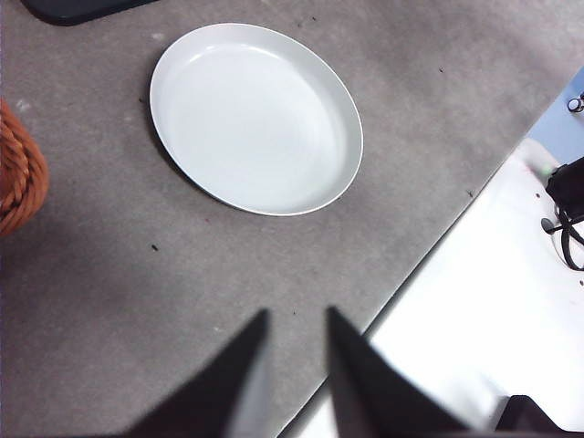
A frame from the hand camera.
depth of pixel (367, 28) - 47.2 centimeters.
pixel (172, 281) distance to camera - 29.0 centimeters.
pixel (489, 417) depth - 35.1 centimeters.
